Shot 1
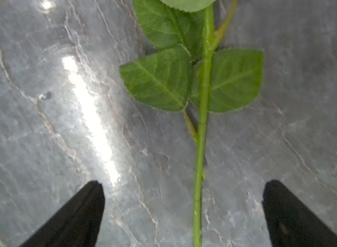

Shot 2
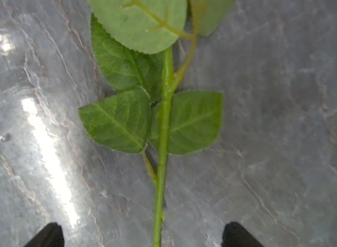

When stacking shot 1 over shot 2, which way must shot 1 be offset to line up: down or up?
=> down
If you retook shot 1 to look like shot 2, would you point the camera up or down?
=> up
